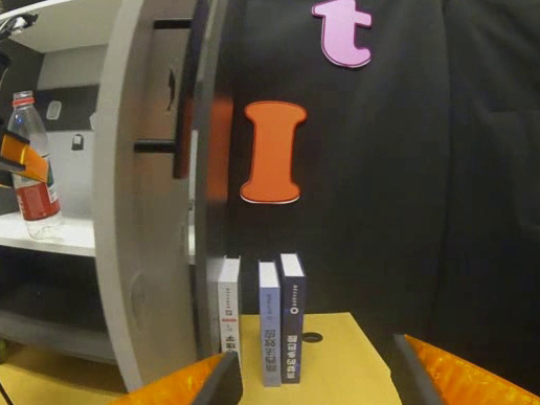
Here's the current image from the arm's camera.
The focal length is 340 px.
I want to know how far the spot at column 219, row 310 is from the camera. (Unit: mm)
about 577 mm
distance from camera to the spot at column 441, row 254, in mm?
about 943 mm
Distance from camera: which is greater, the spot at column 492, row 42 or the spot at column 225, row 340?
the spot at column 492, row 42
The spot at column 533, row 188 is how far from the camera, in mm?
about 674 mm
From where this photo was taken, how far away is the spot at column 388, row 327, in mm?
about 969 mm
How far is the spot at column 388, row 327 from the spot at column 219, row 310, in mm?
about 658 mm
